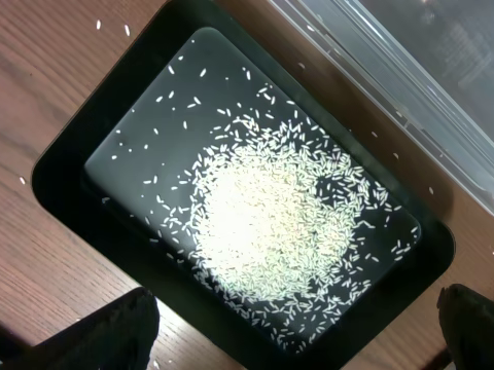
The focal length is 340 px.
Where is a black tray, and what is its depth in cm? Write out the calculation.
Position in the image: (68, 194)
Endpoints: (102, 81), (378, 331)
Size in pixels = √((378 − 102)² + (331 − 81)²) = 372 px
True size ≈ 27.9 cm
Depth = focal length × true size / size in pixels = 340 × 27.9 / 372 = 25.5 cm
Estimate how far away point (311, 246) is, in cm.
28.4
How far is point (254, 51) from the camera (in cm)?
25.0
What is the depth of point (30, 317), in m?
0.297
